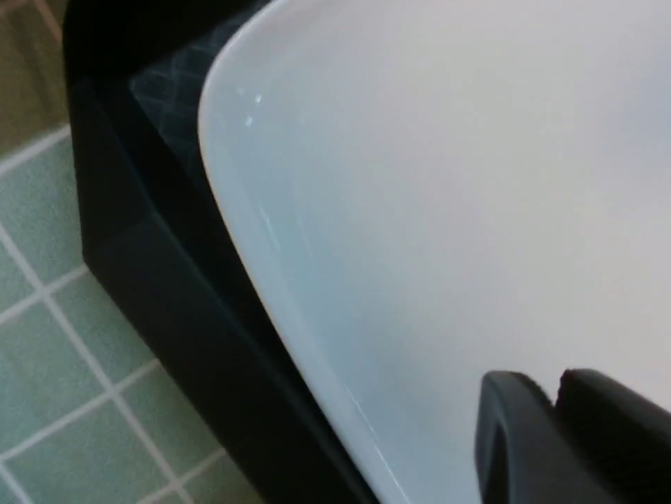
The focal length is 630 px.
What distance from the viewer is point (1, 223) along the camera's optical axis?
0.197m

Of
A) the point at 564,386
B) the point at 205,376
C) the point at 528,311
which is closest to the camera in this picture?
the point at 564,386

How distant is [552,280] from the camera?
0.234 metres

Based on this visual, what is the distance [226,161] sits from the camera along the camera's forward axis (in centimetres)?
19.5

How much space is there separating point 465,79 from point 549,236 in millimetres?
64

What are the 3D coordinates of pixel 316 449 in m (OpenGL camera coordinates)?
(-0.006, -0.063, -0.201)

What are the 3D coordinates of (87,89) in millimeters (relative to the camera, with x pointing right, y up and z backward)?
(-74, 49, -186)

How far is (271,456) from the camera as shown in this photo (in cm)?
20.0

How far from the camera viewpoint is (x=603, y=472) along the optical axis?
94 millimetres

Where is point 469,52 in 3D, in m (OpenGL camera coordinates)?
(0.045, 0.067, -0.216)

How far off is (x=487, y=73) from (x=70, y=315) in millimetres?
162

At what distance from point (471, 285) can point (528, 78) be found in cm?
7.4

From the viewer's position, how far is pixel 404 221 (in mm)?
218

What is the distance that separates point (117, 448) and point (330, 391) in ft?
0.247

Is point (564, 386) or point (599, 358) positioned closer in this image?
point (564, 386)

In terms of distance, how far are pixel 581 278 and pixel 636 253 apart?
0.077 feet

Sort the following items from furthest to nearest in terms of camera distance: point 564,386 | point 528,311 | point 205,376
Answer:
point 528,311, point 205,376, point 564,386

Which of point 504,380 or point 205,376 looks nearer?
point 504,380

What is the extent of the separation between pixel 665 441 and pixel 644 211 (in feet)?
0.531

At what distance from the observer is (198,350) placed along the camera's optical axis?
19.1 centimetres

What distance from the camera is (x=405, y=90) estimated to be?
0.696ft

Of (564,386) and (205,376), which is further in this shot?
(205,376)

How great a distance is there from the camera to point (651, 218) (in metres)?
0.240
